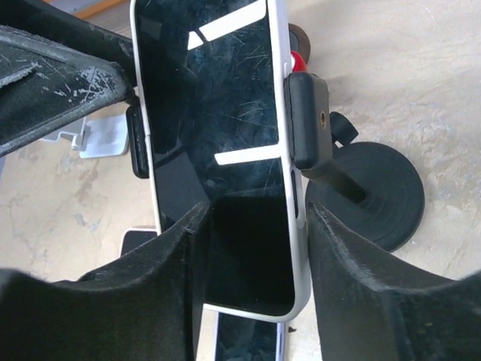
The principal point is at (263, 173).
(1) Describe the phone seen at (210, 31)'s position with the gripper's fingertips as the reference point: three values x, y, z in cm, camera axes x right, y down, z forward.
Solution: (-1.9, -7.1, -1.1)
